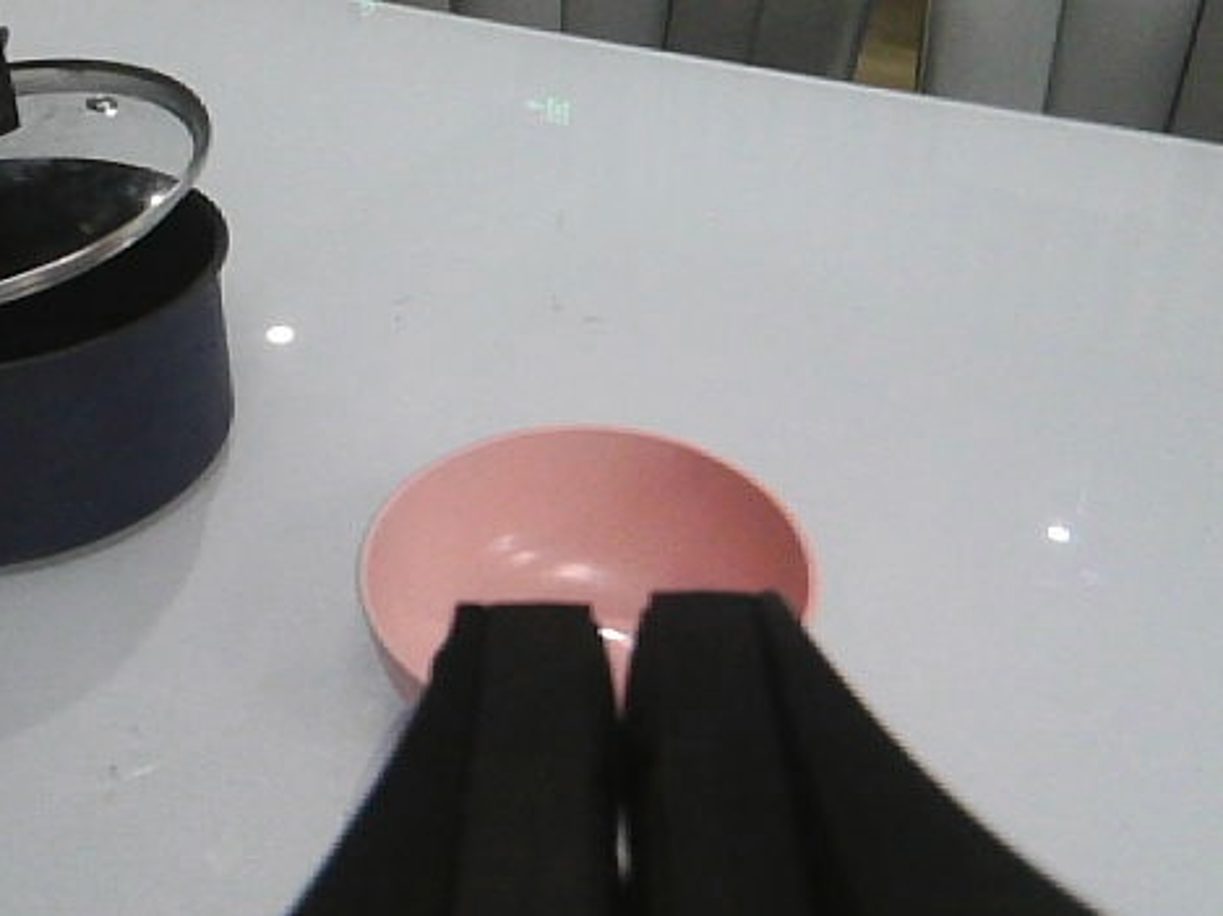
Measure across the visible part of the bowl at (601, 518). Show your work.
Physical size ~ 13.4 cm
Edge pixels: (360, 566), (808, 549)
Apparent size = sqrt((808 - 360)**2 + (566 - 549)**2) = 448 px
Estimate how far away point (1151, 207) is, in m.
0.75
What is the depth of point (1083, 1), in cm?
121.8
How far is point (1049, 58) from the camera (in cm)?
123.4
